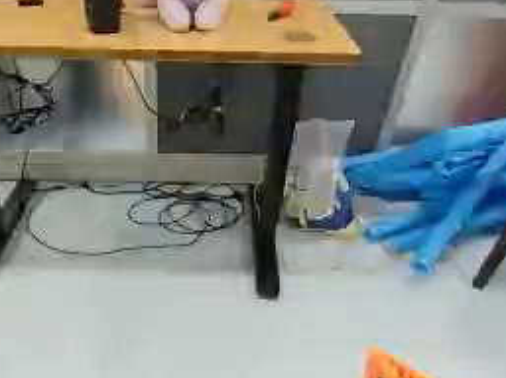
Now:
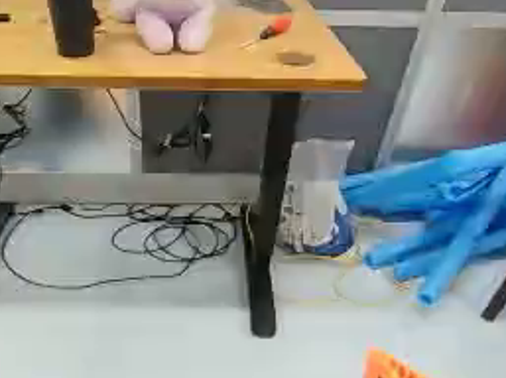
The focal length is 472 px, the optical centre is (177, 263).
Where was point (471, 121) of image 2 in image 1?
[466, 105]
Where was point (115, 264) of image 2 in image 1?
[131, 234]
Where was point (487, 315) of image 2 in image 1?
[477, 284]
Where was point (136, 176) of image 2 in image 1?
[151, 156]
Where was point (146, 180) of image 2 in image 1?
[160, 159]
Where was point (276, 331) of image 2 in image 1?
[279, 295]
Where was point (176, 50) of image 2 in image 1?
[192, 29]
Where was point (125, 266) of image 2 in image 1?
[140, 236]
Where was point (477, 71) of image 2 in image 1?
[472, 58]
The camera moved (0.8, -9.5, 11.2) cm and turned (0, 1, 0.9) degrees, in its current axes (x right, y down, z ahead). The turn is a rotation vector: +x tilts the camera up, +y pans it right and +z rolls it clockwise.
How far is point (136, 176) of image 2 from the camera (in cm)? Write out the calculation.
In image 1: (151, 156)
Lens distortion: small
Without the rotation = (151, 156) rotated by (0, -1, -0.9) degrees = (141, 156)
Parallax in y = 156 − 176 = -20 px
Pixels from centre = 156 − 263 = -107 px
Depth = (focal length × move down − pixels from centre × move ahead) ÷ parallax = (472 × (-9.5) − (-107) × 11.2) ÷ (-20) = (-4484 − (-1198.4)) ÷ (-20) = -3285.6 ÷ (-20) = 164.3 cm
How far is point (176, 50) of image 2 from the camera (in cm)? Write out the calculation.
In image 1: (192, 29)
Lens distortion: small
Without the rotation = (192, 29) rotated by (0, -1, -0.9) degrees = (180, 29)
Parallax in y = 29 − 50 = -21 px
Pixels from centre = 29 − 263 = -234 px
Depth = (focal length × move down − pixels from centre × move ahead) ÷ parallax = (472 × (-9.5) − (-234) × 11.2) ÷ (-21) = (-4484 − (-2620.8)) ÷ (-21) = -1863.2 ÷ (-21) = 88.7 cm
